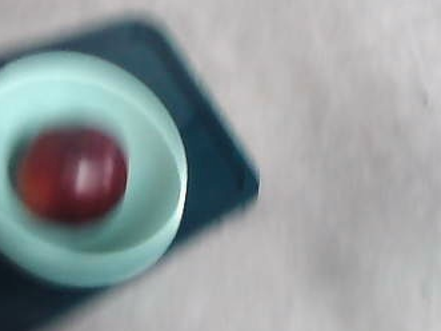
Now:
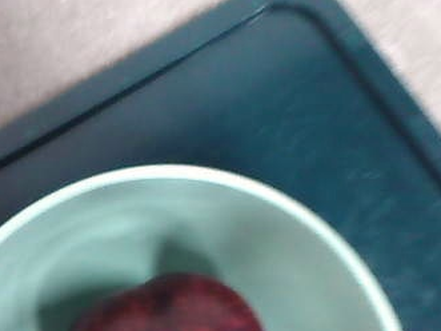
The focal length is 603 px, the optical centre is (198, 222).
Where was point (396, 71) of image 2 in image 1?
[197, 71]
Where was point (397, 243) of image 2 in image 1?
[193, 152]
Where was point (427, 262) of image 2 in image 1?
[207, 163]
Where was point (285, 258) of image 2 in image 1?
[137, 124]
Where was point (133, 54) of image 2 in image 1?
[58, 33]
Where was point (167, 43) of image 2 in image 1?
[76, 31]
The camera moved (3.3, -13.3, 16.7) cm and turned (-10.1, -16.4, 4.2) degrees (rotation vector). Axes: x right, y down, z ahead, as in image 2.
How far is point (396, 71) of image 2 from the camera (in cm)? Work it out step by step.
Same point in image 1: (197, 71)
Lens distortion: small
With the camera's turn undone = (197, 71) rotated by (10.1, 16.4, -4.2) degrees = (364, -64)
Parallax in y = -64 - 71 = -135 px
Pixels from centre = -64 - 222 = -286 px
Depth = (focal length × move down - pixels from centre × move ahead) / parallax = (603 × (-13.3) - (-286) × 16.7) / (-135) = (-8019.9 - (-4776.2)) / (-135) = -3243.7 / (-135) = 24.0 cm
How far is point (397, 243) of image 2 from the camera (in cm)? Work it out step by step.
Same point in image 1: (193, 152)
Lens distortion: small
With the camera's turn undone = (193, 152) rotated by (10.1, 16.4, -4.2) degrees = (364, 29)
Parallax in y = 29 - 243 = -214 px
Pixels from centre = 29 - 222 = -193 px
Depth = (focal length × move down - pixels from centre × move ahead) / parallax = (603 × (-13.3) - (-193) × 16.7) / (-214) = (-8019.9 - (-3223.1)) / (-214) = -4796.8 / (-214) = 22.4 cm
